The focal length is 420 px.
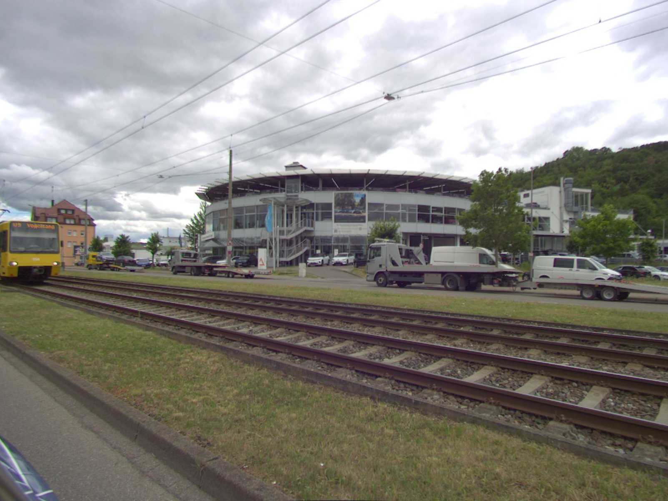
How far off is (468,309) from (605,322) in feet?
10.3

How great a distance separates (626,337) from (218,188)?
65.9 m

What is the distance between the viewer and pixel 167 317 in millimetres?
11309

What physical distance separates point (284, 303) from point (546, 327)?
316 inches

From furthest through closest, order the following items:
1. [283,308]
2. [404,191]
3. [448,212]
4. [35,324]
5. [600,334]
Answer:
[448,212] → [404,191] → [283,308] → [35,324] → [600,334]

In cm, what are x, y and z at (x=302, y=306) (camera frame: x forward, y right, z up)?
(1328, -100, -172)

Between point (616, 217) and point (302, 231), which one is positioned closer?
point (616, 217)

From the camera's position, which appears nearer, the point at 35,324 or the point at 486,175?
the point at 35,324

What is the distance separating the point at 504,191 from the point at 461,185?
39.8 metres

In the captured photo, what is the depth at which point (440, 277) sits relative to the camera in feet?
68.8

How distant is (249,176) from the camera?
5723 cm

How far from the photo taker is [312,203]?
55.6 meters

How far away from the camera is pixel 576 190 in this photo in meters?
72.8

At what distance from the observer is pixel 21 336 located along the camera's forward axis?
7391 millimetres

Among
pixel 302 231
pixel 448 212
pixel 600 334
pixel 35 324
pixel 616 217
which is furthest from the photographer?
pixel 448 212

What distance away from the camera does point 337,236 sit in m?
55.1

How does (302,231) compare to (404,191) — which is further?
(404,191)

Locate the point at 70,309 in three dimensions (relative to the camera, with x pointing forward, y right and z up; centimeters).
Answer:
(1202, -749, -165)

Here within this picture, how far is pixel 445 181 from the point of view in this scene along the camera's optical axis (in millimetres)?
60745

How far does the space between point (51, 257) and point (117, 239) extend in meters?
50.9

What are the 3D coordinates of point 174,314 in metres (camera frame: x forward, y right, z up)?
(11.70, -4.44, -1.74)

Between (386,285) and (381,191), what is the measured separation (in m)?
33.9

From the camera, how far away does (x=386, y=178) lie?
5818 centimetres
